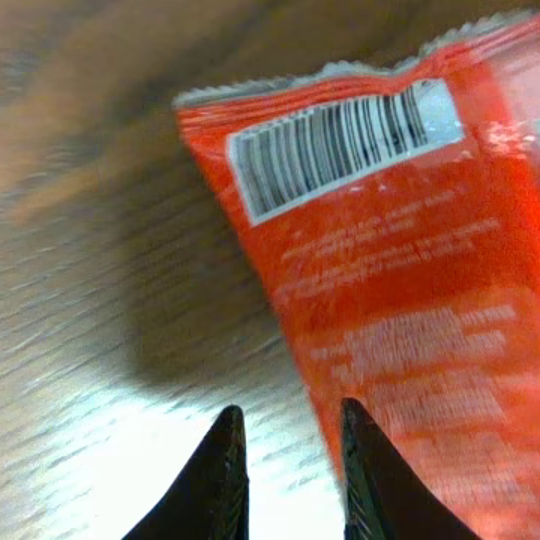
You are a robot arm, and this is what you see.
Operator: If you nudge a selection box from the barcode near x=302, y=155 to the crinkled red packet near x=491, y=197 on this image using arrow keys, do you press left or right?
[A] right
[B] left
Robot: A
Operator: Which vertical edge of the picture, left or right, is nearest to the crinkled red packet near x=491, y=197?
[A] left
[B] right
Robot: B
